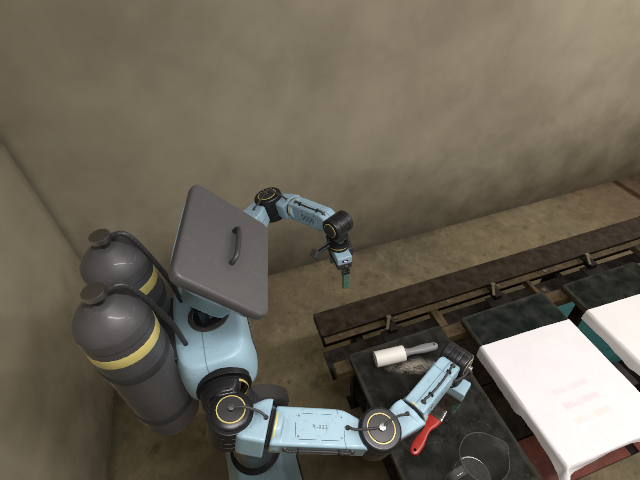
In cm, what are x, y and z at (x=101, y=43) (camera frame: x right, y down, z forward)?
(-85.3, -76.7, 156.8)

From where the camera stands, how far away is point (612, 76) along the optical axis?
2.534m

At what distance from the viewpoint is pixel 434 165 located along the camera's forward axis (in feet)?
8.348

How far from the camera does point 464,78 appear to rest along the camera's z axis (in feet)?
7.210

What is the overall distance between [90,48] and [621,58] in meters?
2.908

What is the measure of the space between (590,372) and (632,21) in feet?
7.119

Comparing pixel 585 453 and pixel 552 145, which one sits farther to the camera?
pixel 552 145

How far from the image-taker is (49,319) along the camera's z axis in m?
1.692

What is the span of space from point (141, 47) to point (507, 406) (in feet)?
7.182

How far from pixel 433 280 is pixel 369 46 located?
114.3 cm

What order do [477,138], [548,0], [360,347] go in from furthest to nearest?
[477,138] > [548,0] > [360,347]

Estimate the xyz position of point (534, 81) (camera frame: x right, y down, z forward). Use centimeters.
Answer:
(126.2, -93.3, 236.4)

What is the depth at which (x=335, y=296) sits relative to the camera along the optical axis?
8.392 ft

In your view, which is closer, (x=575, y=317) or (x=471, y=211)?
(x=575, y=317)

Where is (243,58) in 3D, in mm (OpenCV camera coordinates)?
(-337, -799, 1770)

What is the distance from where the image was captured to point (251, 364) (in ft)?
3.116

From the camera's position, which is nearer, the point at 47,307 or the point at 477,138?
the point at 47,307

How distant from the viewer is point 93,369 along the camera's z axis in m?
1.986

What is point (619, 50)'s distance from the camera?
2.416 m

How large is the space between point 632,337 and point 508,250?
144.2 cm

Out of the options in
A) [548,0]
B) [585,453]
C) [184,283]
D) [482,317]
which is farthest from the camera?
[548,0]

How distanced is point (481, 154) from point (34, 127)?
7.983 ft

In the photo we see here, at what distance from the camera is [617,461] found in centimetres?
163.2
